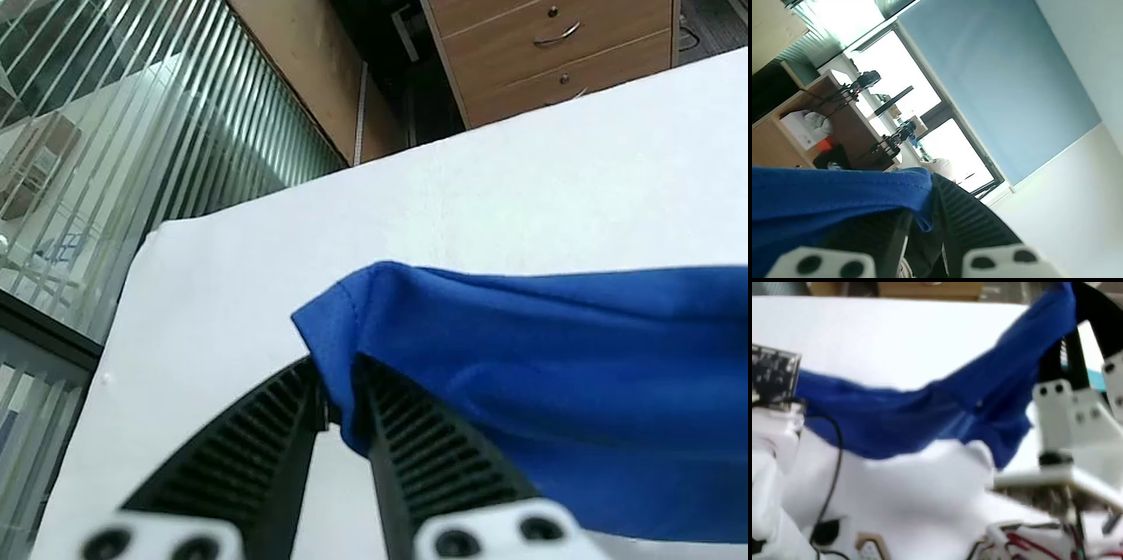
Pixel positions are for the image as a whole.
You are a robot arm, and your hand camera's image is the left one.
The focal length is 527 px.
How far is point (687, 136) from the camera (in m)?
0.456
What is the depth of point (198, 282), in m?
0.600
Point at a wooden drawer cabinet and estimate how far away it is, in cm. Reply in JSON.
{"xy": [561, 48], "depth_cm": 119.7}
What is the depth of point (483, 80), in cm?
129.7
